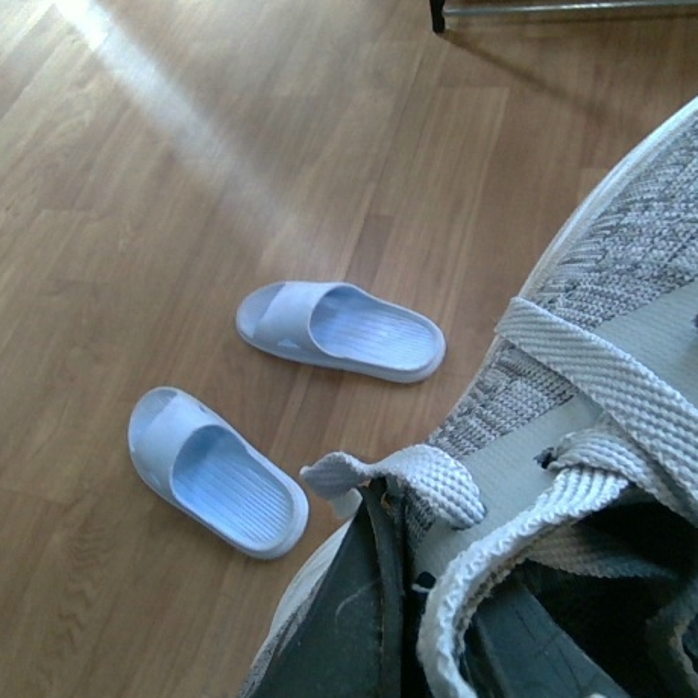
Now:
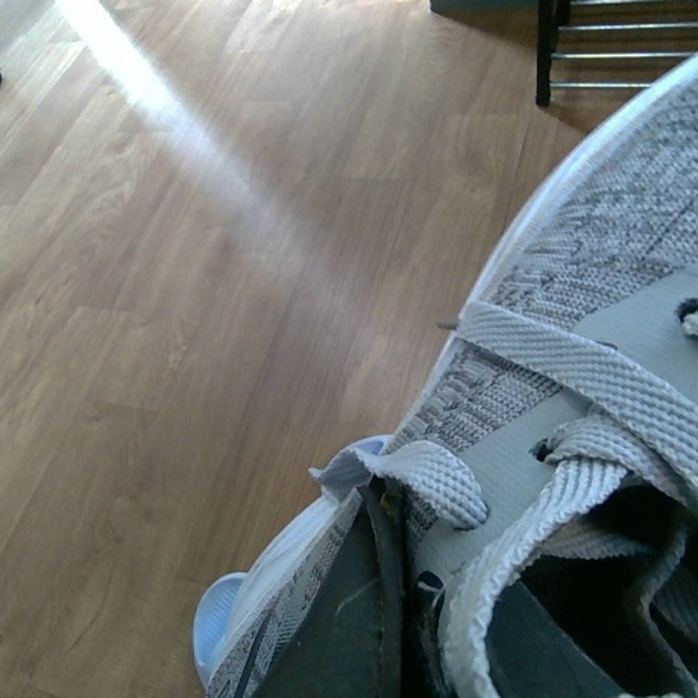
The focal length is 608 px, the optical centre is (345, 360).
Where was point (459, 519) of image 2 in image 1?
on the gripper
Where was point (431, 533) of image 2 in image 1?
on the gripper
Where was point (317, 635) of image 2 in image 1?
on the gripper
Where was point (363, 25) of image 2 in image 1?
out of view
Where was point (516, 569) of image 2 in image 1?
on the gripper
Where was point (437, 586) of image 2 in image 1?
on the gripper
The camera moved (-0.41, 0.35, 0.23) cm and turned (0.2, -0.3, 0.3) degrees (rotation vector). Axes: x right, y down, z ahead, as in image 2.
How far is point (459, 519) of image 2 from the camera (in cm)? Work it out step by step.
Match in image 1: it moves with the camera, so can't triangulate
Estimated depth: about 7.5 cm
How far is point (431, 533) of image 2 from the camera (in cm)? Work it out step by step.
Match in image 1: it moves with the camera, so can't triangulate
Estimated depth: about 7.8 cm
